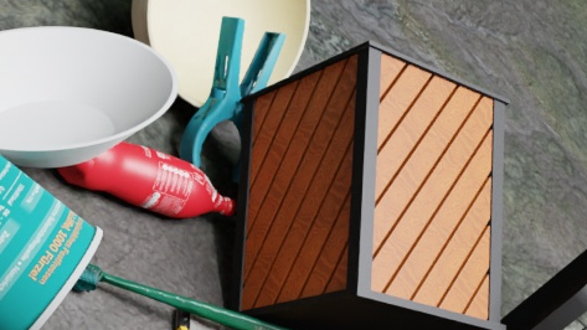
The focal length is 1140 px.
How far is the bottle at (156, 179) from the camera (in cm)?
81.6
